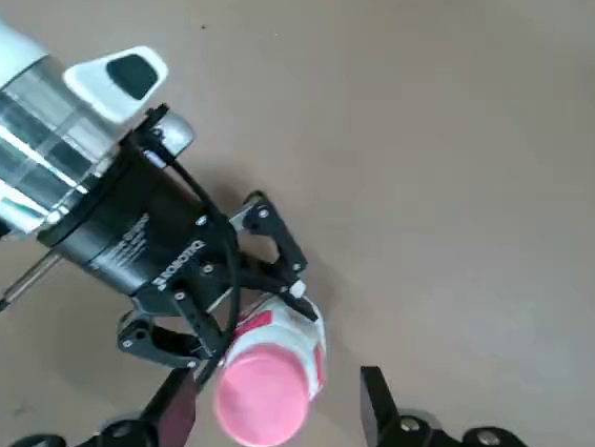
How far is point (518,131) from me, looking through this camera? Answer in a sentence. Looking through the camera, point (518,131) is about 14.3 inches away.
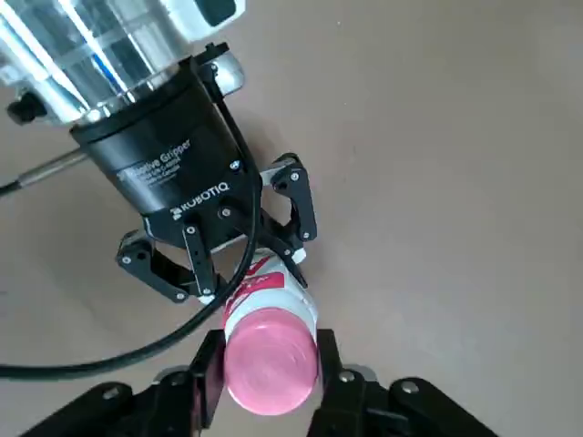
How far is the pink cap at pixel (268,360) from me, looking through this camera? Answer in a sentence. Looking through the camera, the pink cap at pixel (268,360) is about 5.2 inches away.
